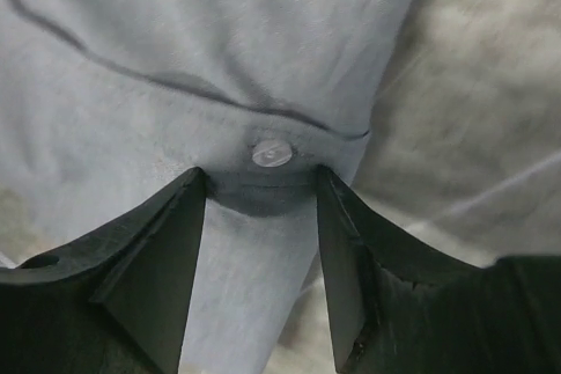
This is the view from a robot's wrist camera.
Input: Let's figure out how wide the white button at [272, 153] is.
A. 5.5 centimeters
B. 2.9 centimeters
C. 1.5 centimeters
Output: C
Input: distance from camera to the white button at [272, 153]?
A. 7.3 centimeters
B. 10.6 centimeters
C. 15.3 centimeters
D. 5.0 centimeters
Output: C
